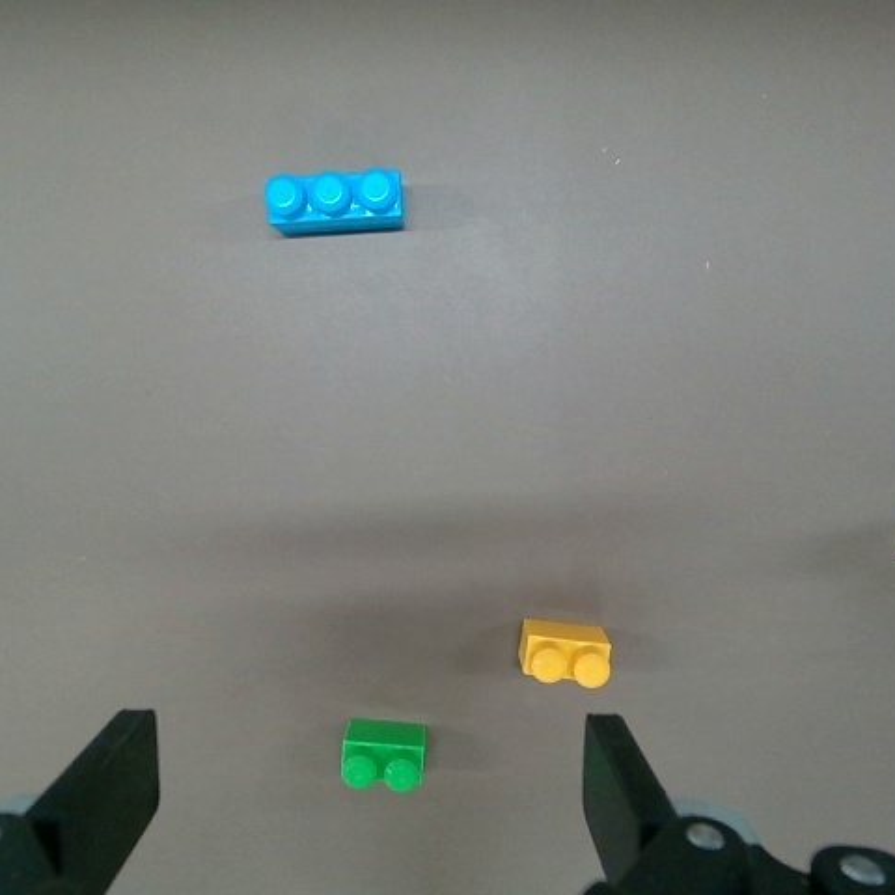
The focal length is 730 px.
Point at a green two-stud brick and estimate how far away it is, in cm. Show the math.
Position in the image: (383, 754)
Edges: (342, 752), (426, 759)
Apparent span = √((426 - 342)² + (759 - 752)²) = 84 px
True span ≈ 6.4 cm
Distance = focal length · true span / apparent span = 730 · 6.4 / 84 = 55.6 cm
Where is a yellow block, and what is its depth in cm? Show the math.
Position in the image: (564, 653)
Edges: (518, 648), (611, 659)
Apparent span = √((611 - 518)² + (659 - 648)²) = 94 px
True span ≈ 6.7 cm
Distance = focal length · true span / apparent span = 730 · 6.7 / 94 = 52.0 cm
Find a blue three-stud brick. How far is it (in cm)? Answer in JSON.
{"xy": [336, 200], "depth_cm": 47.9}
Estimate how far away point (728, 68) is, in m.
0.512
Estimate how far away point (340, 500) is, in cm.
56.1
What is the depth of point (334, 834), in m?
0.600
